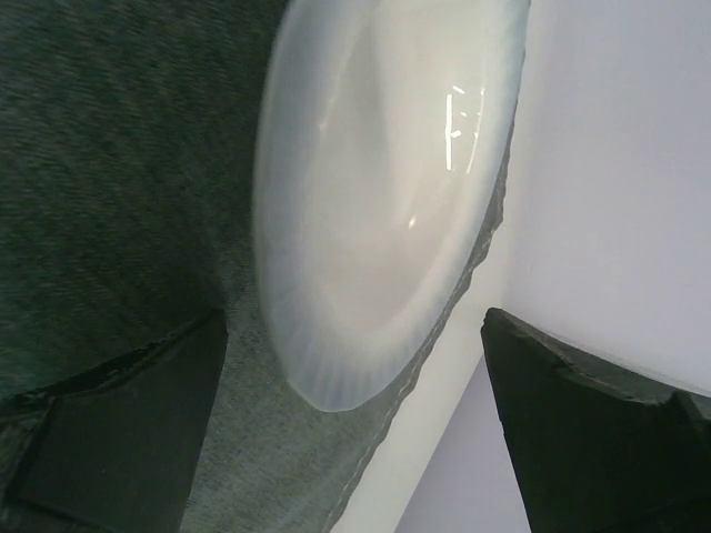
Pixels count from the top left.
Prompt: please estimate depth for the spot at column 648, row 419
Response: Its depth is about 65 millimeters.

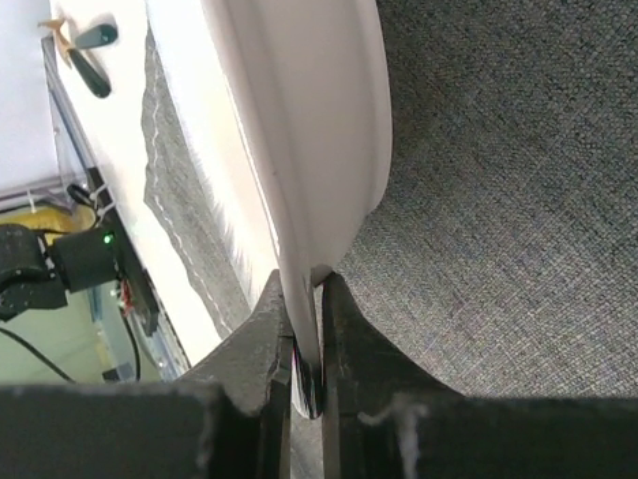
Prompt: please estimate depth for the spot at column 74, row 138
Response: Its depth is about 668 millimeters.

